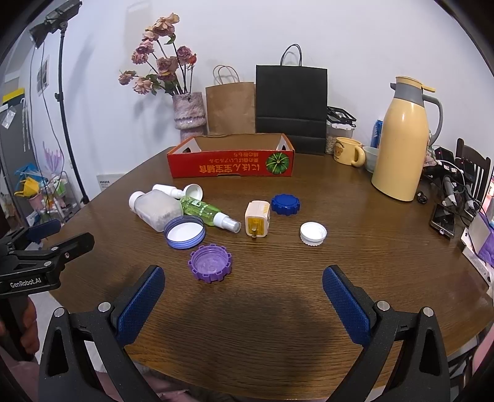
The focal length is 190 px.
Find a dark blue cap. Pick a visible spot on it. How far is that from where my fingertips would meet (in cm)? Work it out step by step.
Where the fingertips would meet: at (245, 262), depth ~ 12.9 cm
Dark blue cap: at (286, 204), depth ~ 32.6 cm
Forward = object depth - fingertip depth = 32.6 - 12.9 = 19.7 cm
Right of the fingertips ~ 7.2 cm
Down from the fingertips ~ -4.7 cm
Distance = sqrt(forward**2 + right**2 + down**2) = sqrt(19.7**2 + 7.2**2 + (-4.7)**2) = 21.5 cm
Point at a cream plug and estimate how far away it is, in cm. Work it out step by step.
Position in the image: (257, 218)
Edges: (257, 200), (257, 237)
Apparent size = 237 - 200 = 37 px
Actual size ~ 5.6 cm
Distance from the camera = focal length * actual size / apparent size = 190 * 5.6 / 37 = 28.8 cm
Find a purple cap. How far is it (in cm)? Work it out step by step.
Position in the image: (211, 262)
Edges: (189, 268), (231, 258)
Apparent size = sqrt((231 - 189)**2 + (268 - 258)**2) = 43 px
Actual size ~ 5.3 cm
Distance from the camera = focal length * actual size / apparent size = 190 * 5.3 / 43 = 23.4 cm
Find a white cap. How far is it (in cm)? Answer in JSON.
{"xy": [312, 233], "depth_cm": 26.2}
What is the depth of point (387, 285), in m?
0.186
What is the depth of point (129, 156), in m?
0.931
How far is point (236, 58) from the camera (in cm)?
57.5
